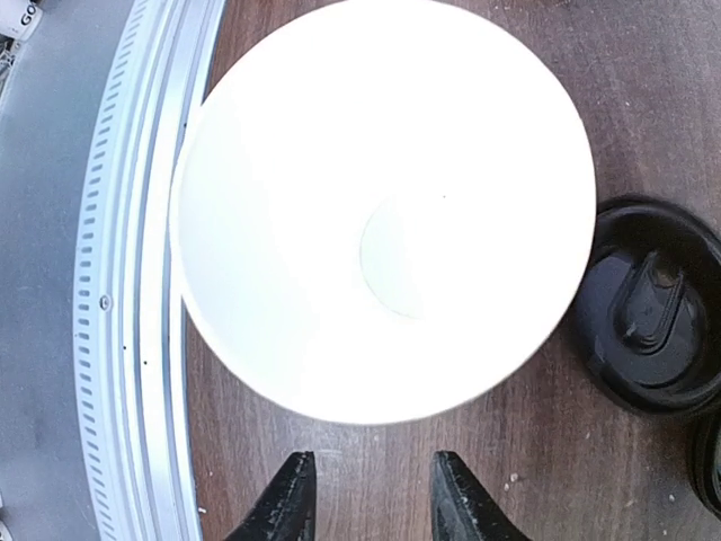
What's the range from the camera to the surface at <539, 409> in cm? No need to be exact.
15 centimetres.

Seen from the camera, which is farther off, the surface at <188, 17> or the surface at <626, 472>?
The surface at <188, 17>.

How far into the scene is the surface at <666, 70>, counting from the camera in cm? No need to be exact.
14 centimetres.

closer to camera: the surface at <451, 381> or the surface at <656, 387>?
The surface at <451, 381>.

Please verify whether the lens is less than 9 centimetres from the surface at <675, 364>. Yes or no?
No.

